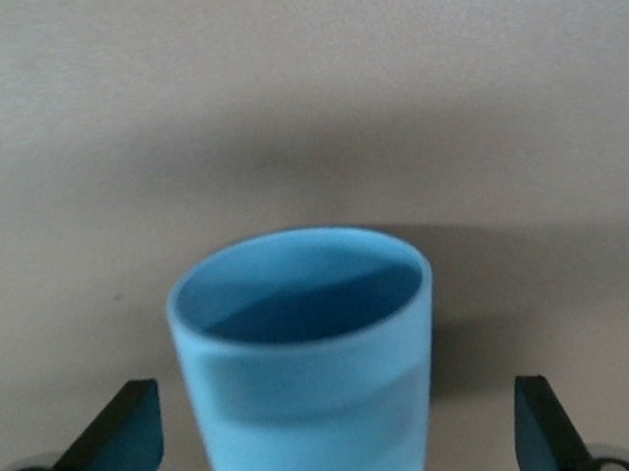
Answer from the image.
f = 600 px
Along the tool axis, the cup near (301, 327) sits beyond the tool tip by 4.5 cm.
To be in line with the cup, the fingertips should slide 1.6 cm to the left.
